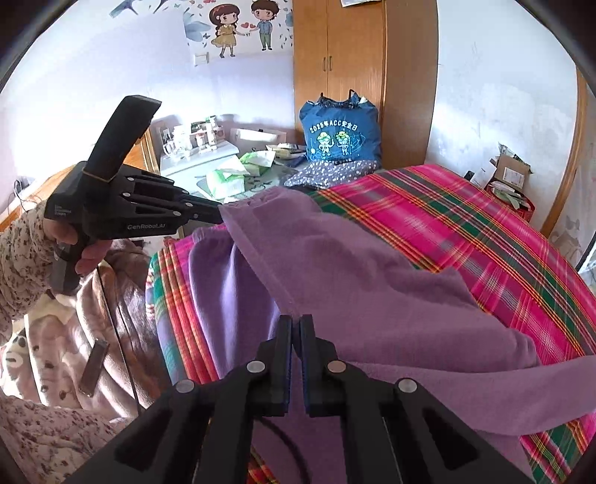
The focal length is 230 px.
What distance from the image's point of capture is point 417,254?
276mm

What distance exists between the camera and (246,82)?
1.159 meters

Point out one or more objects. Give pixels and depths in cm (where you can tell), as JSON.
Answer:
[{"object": "floral sleeve", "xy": [23, 253]}, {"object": "blue printed bag", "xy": [338, 130], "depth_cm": 69.6}, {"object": "cluttered white bedside cabinet", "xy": [201, 156], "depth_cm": 97.8}, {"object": "pink plaid blanket", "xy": [484, 224], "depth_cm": 33.3}]

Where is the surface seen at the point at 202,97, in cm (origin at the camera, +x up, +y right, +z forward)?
(104.3, -59.6, 109.5)

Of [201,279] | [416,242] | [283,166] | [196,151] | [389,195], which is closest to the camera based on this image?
[201,279]

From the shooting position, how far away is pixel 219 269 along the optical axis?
10.04 inches

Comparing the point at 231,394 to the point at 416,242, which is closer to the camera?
the point at 231,394

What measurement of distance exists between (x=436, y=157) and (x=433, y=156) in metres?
0.025

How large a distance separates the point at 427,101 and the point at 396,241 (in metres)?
1.343

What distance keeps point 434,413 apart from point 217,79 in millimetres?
1670

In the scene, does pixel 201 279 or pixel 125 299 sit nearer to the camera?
pixel 201 279

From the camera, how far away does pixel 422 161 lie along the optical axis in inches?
51.28

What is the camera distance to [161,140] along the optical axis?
3.434 feet

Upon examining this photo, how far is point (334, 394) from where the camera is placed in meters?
0.068

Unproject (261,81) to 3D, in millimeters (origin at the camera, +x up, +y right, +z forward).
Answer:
(1238, -241, 1207)

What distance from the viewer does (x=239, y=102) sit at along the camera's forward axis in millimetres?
1243

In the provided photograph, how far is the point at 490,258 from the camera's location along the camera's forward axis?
26.5 centimetres

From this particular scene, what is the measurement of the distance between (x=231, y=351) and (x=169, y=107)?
1511mm
